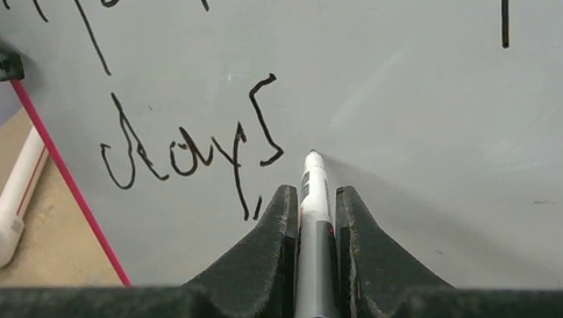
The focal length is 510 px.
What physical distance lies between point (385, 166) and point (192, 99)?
0.096m

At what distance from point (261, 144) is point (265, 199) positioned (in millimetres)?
32

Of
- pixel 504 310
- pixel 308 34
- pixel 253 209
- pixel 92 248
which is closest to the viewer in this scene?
pixel 504 310

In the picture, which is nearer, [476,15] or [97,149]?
[476,15]

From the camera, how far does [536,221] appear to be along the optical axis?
0.205m

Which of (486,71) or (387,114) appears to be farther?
(387,114)

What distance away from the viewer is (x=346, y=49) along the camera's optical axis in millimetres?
199

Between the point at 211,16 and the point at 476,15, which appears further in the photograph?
the point at 211,16

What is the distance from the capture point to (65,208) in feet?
1.647

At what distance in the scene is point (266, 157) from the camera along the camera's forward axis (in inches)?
9.62

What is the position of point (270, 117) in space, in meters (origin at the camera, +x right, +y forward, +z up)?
(-0.005, 0.231, 0.019)

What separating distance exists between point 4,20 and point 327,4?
0.173 meters

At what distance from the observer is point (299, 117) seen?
22.5 cm

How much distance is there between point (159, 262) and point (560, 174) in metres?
0.233

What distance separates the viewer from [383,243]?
0.115 m

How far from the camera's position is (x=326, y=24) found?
0.647 feet

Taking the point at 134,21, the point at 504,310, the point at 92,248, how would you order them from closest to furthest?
the point at 504,310, the point at 134,21, the point at 92,248

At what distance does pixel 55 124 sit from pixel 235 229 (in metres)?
0.117

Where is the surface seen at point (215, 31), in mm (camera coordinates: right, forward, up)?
(-28, 219, 55)

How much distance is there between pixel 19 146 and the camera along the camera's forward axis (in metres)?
0.612

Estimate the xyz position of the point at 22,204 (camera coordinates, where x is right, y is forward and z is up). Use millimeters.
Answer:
(-249, 509, -44)

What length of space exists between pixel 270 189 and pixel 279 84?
59mm

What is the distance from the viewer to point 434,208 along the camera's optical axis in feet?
0.728
